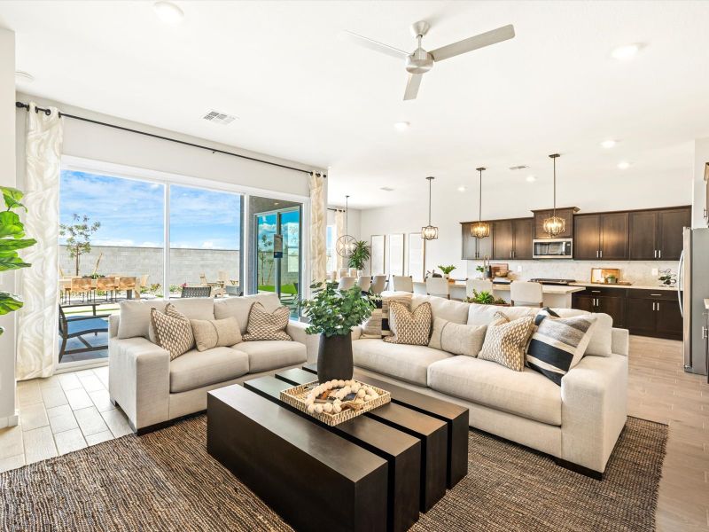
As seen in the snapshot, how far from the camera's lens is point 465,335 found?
124 inches

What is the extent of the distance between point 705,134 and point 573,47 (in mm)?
3176

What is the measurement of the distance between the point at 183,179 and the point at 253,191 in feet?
3.52

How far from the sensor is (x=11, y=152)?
267 centimetres

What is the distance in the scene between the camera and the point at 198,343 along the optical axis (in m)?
3.18

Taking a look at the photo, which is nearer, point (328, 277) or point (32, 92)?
point (32, 92)

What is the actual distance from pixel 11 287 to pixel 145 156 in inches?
90.5

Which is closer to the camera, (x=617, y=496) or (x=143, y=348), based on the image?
(x=617, y=496)

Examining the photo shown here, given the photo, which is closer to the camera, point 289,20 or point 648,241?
point 289,20

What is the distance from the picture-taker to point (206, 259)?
5.40m

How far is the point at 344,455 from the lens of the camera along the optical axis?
161cm

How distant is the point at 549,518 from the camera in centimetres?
182

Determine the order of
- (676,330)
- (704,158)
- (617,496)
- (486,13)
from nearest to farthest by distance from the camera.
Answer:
1. (617,496)
2. (486,13)
3. (704,158)
4. (676,330)

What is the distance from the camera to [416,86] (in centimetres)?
278

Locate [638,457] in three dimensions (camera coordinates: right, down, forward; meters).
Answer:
(1.85, 1.25, 2.37)

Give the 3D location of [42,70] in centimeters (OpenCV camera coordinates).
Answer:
(-284, -177, 331)

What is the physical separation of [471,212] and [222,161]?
586cm

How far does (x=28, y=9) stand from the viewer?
2.48m

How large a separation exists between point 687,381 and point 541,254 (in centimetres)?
388

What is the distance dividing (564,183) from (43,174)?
8.22m

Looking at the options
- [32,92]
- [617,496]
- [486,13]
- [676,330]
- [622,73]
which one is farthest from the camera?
[676,330]

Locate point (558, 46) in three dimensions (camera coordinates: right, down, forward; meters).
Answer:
(1.53, -1.65, 2.74)

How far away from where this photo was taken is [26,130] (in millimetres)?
3740
